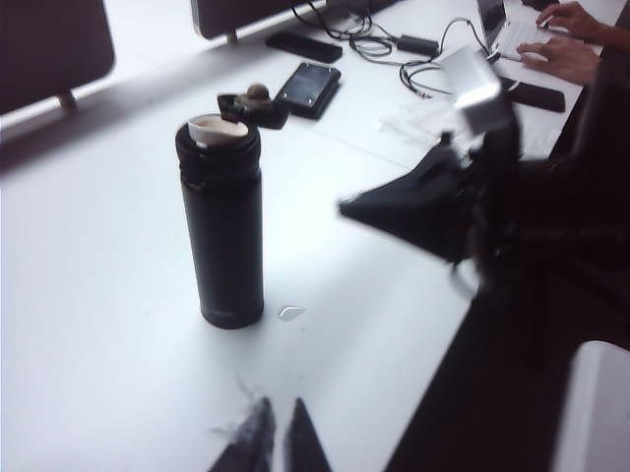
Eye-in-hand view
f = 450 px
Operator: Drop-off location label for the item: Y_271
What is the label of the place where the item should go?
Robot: Y_271
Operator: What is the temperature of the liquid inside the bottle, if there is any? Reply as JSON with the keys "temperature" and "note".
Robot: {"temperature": null, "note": "The photo can't show the temperature."}
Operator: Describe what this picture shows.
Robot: A dark bottle with its lid open stands on a white desk among robot grippers, cables and electronics, while someone types on a laptop in the background.
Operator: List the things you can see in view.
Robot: A bottle, a laptop, a person's hands, cables, monitors, dark flat devices and robot grippers on a white desk.
Operator: Say which is more distant from the camera: the thermos located at (221,236) or the spot at (367,35). Reply in plain English.
Robot: It would be the spot at (367,35).
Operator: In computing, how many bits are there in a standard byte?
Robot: A standard byte has eight bits.
Operator: Work out how far the thermos located at (221,236) is from the spot at (92,72). Reply in plain English.
Robot: roughly 53.3 cm
